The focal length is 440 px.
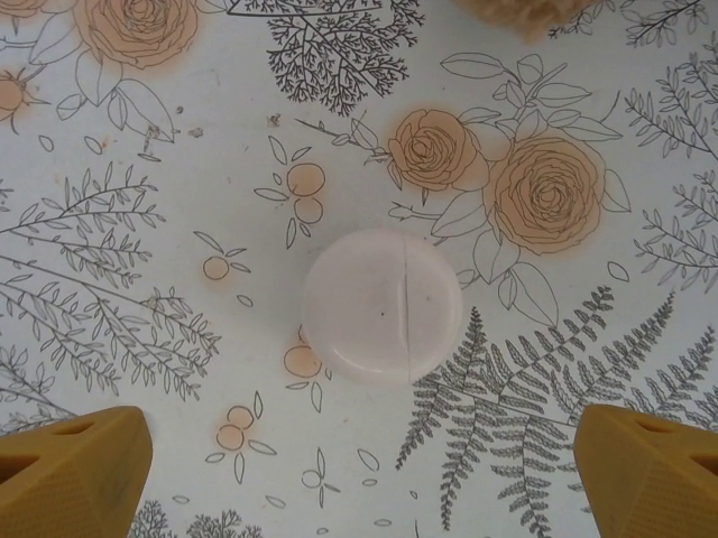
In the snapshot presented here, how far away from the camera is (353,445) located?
0.152m

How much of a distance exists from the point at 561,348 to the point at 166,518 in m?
0.150

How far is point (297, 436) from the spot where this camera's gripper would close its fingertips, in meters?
0.067

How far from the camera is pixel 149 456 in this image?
0.314 ft

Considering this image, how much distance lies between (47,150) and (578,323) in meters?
0.188

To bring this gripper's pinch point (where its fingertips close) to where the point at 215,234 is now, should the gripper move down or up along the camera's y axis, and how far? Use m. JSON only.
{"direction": "up", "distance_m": 0.045}

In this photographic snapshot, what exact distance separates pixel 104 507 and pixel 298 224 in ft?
0.306

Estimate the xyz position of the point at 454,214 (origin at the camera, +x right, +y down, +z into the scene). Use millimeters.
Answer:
(32, -18, 147)

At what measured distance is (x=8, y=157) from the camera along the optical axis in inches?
5.76

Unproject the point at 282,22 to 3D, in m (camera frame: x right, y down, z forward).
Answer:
(-0.026, -0.080, 0.144)

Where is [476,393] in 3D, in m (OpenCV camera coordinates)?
(0.040, 0.043, 0.151)

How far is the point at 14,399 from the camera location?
0.497ft

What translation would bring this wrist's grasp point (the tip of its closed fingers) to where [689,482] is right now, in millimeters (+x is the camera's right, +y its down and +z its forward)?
(47, -3, -30)

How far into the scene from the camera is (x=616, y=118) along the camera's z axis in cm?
14.5

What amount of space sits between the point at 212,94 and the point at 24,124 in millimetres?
64

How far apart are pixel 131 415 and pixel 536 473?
132 millimetres

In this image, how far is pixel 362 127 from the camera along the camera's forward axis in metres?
0.146

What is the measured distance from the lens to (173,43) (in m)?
0.144

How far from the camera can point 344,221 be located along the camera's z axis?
0.148m

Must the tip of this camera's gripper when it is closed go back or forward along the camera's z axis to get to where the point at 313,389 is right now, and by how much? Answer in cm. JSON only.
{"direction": "forward", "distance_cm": 5.8}

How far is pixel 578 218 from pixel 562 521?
0.106 meters

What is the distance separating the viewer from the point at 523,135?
146 millimetres
